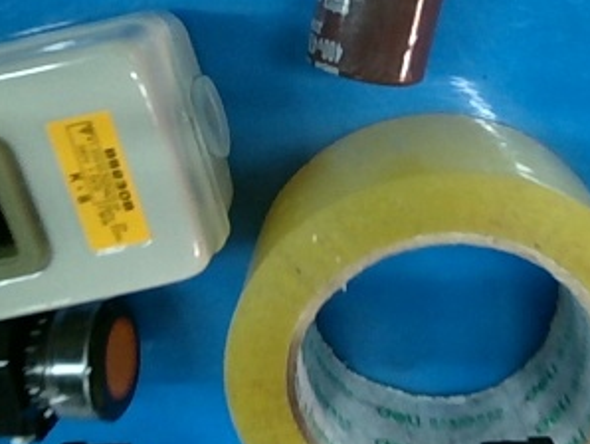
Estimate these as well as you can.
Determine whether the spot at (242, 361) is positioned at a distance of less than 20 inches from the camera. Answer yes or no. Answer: Yes.
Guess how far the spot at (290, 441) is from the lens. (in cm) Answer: About 19.3 centimetres.
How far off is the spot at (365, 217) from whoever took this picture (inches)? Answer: About 6.6 inches.
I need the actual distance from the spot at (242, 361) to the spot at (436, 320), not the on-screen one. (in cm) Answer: About 7.5 centimetres.
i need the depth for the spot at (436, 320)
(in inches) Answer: About 9.2 inches.
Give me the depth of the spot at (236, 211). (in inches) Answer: About 8.7 inches.
